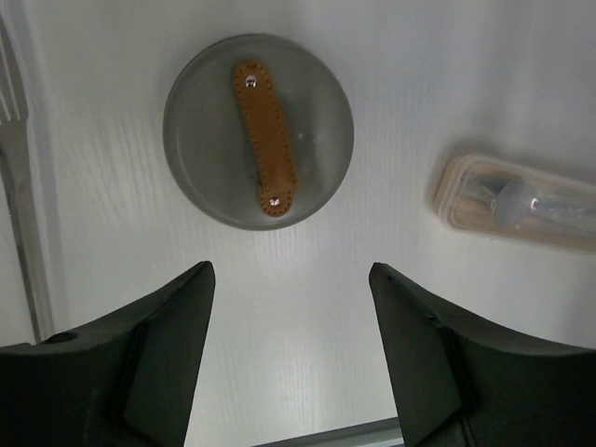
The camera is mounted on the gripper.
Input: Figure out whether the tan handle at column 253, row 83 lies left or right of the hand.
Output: left
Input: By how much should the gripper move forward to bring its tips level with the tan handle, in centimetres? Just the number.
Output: 9.0
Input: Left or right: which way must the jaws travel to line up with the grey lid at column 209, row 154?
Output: left
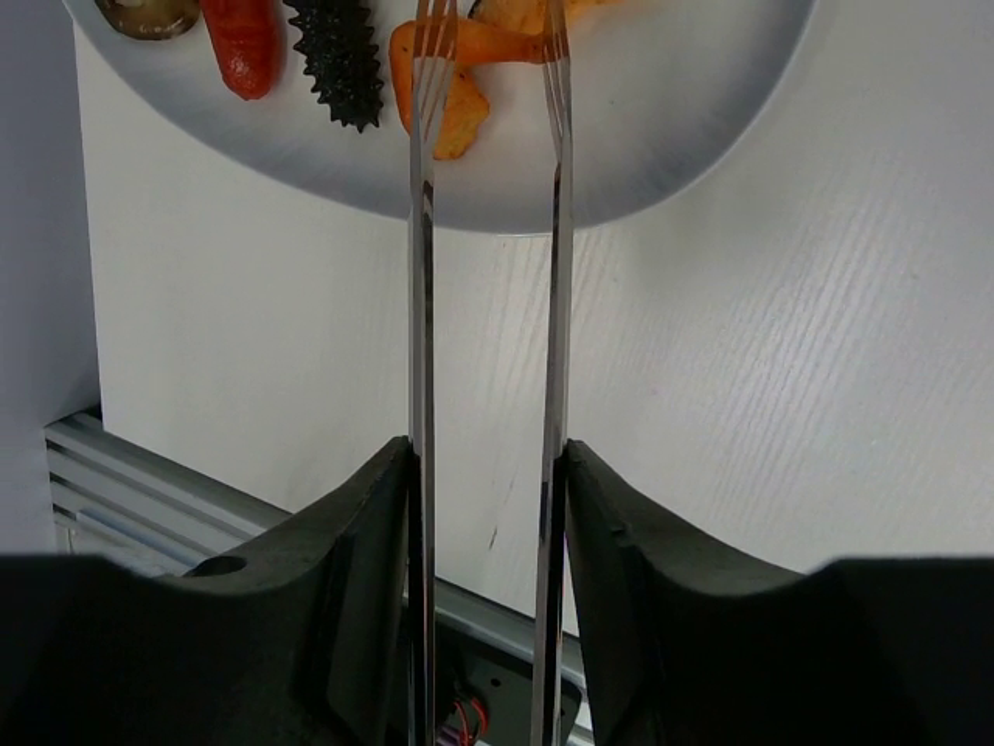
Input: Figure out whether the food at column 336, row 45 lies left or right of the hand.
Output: left
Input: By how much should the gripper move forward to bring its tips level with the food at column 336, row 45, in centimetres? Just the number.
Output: 17.0
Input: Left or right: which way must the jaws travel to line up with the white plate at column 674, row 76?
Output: right
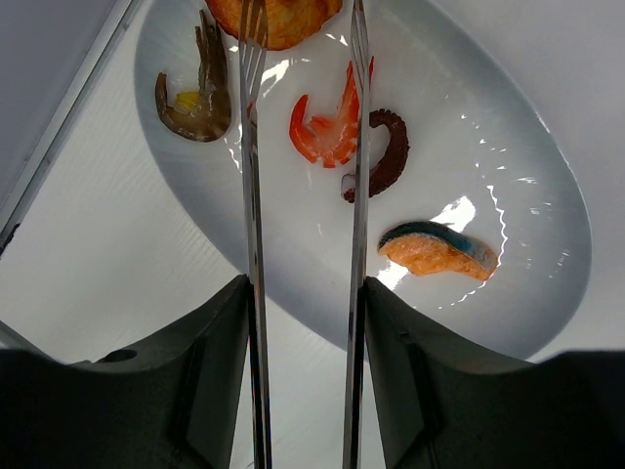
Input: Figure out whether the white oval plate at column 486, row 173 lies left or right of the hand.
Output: right
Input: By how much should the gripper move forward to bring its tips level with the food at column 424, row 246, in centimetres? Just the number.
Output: 7.8
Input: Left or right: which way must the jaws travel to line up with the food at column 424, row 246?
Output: right
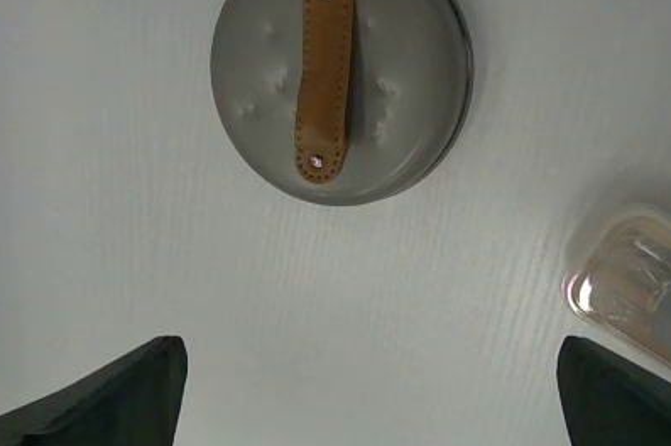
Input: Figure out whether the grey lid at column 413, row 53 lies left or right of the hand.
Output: right
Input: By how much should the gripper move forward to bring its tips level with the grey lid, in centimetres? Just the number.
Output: 13.7
